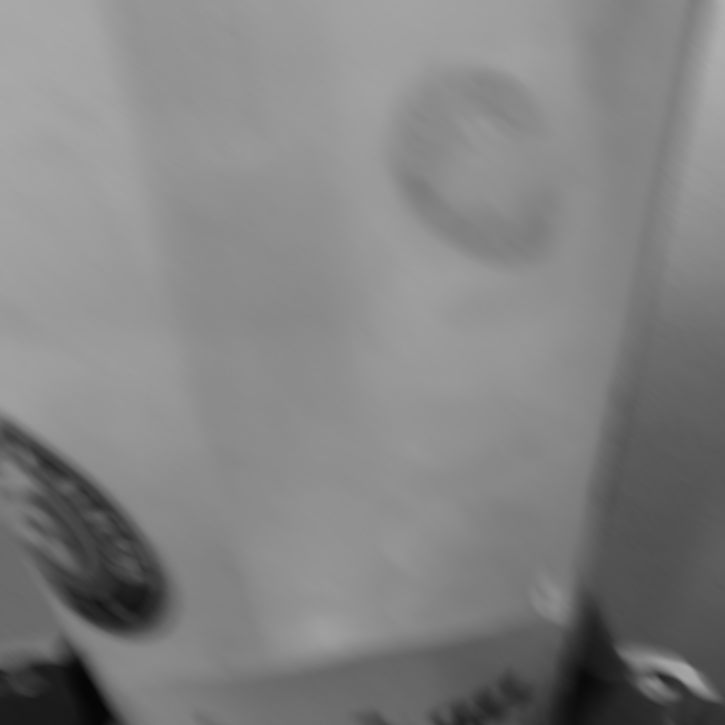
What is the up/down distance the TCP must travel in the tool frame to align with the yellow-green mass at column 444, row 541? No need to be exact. 5 centimeters up
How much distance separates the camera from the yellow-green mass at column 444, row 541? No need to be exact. 8 centimeters
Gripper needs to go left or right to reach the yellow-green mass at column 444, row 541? right
